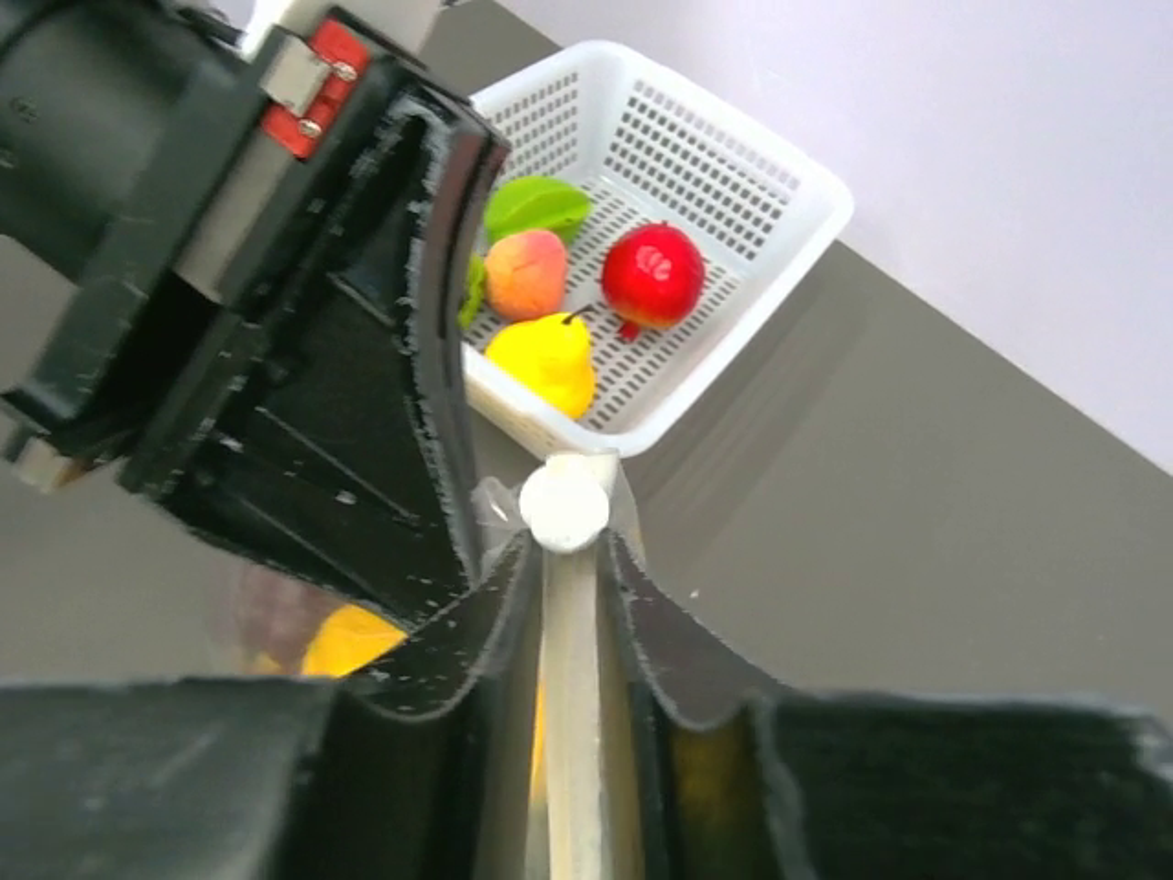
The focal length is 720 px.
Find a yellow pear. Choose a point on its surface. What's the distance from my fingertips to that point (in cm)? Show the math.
Where the fingertips would meet: pixel (568, 543), depth ≈ 14.9 cm
Yellow pear: pixel (543, 352), depth ≈ 44.2 cm
Ahead = object depth - fingertip depth = 44.2 - 14.9 = 29.3 cm
Right of the fingertips ≈ -2.3 cm
Down from the fingertips ≈ -7.7 cm
Distance = √(ahead² + right² + down²) = √(29.3² + (-2.3)² + (-7.7)²) = 30.4 cm
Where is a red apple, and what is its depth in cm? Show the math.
Location: (653, 270)
Edges: (605, 299), (700, 256)
Apparent size = √((700 - 605)² + (299 - 256)²) = 104 px
True size ≈ 7.5 cm
Distance from the camera = focal length · true size / apparent size = 720 · 7.5 / 104 = 51.9 cm
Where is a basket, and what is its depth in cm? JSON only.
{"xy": [596, 118], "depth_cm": 62.6}
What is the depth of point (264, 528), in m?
0.16
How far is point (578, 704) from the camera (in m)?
0.14
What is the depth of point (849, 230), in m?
0.69
